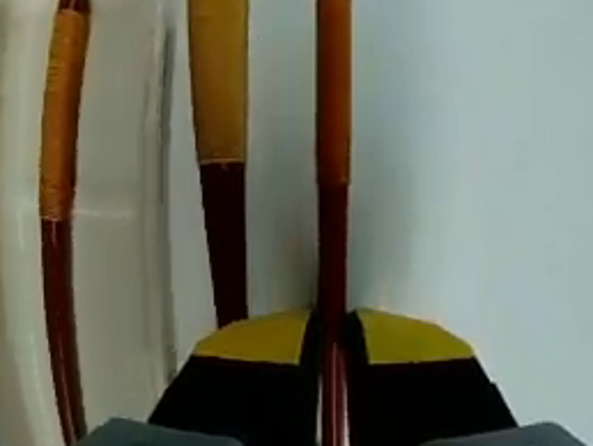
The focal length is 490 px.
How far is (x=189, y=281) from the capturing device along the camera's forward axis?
0.418ft

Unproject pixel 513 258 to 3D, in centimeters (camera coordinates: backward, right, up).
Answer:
(-13.3, 6.2, -1.3)

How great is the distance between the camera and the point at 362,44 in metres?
0.122

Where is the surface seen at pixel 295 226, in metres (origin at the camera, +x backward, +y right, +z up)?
(-0.128, 0.000, -0.001)

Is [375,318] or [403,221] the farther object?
[403,221]

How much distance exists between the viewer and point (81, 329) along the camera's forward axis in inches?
4.98

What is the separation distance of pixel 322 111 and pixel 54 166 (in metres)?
0.072

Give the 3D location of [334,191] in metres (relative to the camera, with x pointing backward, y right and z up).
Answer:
(-0.123, 0.010, 0.008)

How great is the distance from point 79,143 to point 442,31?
104 mm

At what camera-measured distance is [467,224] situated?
13.1cm

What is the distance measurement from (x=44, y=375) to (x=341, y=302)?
0.303 feet

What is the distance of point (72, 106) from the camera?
115mm

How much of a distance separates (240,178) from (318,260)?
0.100 ft

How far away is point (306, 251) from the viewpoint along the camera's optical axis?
0.422ft

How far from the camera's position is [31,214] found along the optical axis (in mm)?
123

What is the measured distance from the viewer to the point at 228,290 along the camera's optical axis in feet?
0.408

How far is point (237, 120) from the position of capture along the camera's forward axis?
0.115m

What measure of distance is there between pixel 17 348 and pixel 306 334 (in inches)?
3.62
